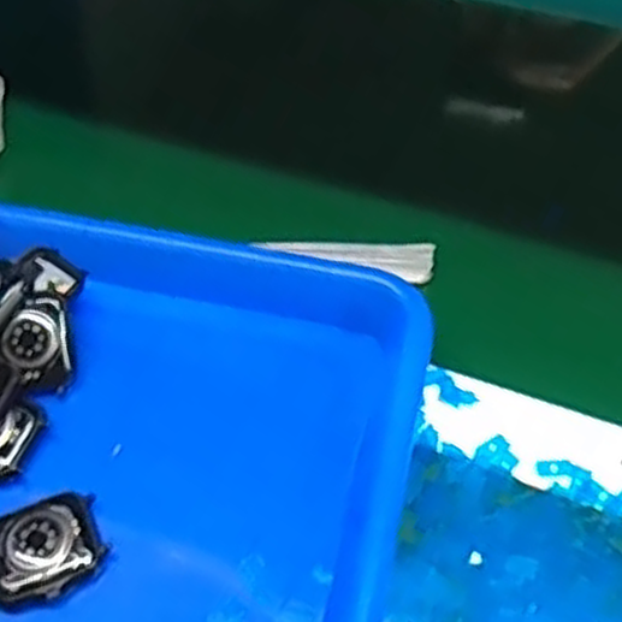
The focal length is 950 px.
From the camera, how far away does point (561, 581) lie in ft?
1.22

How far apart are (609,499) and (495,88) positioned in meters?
0.83

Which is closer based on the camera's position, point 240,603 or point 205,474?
point 240,603

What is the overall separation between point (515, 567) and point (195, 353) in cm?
16.2

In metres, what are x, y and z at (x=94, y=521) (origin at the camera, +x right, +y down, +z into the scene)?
(-0.085, 0.082, 0.375)

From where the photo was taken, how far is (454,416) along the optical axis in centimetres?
41.6

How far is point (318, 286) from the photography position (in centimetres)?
43.7

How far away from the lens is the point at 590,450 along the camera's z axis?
0.41 metres

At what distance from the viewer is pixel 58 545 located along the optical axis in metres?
0.36

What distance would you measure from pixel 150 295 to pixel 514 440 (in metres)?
0.18

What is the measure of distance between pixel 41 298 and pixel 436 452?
183 mm

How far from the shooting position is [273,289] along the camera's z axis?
0.45m

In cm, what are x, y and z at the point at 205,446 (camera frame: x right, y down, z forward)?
(-4.6, 5.8, 41.1)

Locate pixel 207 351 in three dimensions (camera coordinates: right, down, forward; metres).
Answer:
(-0.048, 0.018, 0.436)

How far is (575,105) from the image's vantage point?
43.04 inches

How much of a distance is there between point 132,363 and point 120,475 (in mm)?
55

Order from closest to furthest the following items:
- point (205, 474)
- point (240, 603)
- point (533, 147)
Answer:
point (240, 603), point (205, 474), point (533, 147)

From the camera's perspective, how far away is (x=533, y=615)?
0.36 metres

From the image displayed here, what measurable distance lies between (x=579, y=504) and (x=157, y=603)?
169 mm

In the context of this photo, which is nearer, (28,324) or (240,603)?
(240,603)

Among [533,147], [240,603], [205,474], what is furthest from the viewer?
[533,147]

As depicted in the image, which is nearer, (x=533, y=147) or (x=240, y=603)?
(x=240, y=603)

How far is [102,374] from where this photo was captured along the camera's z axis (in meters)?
0.42
